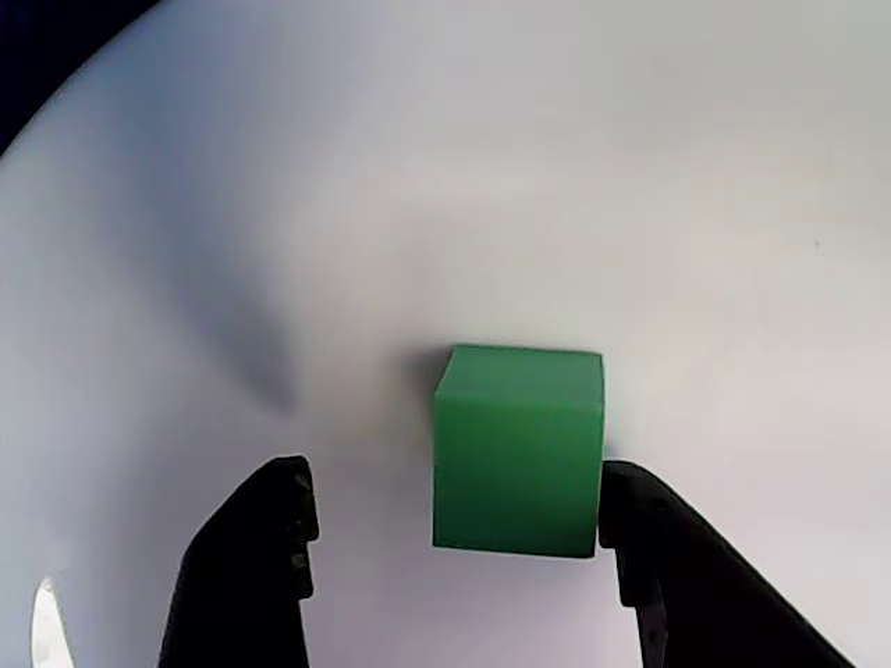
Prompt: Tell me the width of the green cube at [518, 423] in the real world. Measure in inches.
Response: 0.8in

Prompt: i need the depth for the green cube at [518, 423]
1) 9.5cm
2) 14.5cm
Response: 1)

